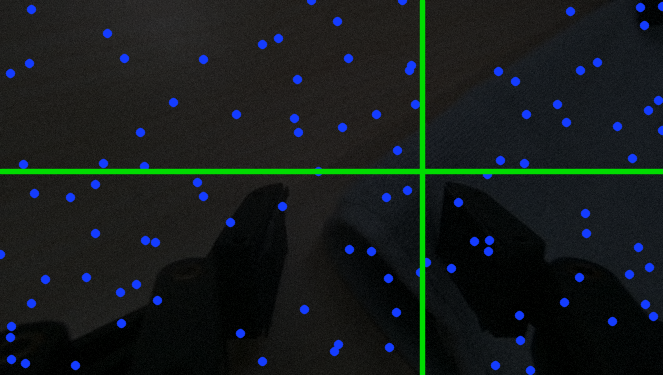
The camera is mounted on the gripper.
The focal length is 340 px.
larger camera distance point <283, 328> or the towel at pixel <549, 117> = towel at pixel <549, 117>
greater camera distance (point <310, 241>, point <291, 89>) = point <291, 89>
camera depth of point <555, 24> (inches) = 10.1
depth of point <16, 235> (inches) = 3.7
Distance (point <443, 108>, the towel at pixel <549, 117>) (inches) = 2.1
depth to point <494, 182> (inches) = 5.2
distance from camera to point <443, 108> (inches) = 6.7
